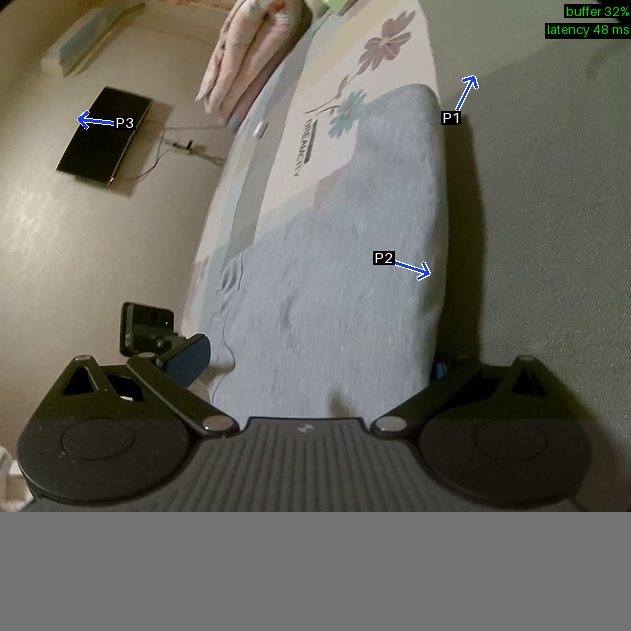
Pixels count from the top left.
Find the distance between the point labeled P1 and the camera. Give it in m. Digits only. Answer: 0.139
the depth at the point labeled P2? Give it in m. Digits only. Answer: 0.108
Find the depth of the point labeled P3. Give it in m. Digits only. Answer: 1.420
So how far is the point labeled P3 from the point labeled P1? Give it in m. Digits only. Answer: 2.389
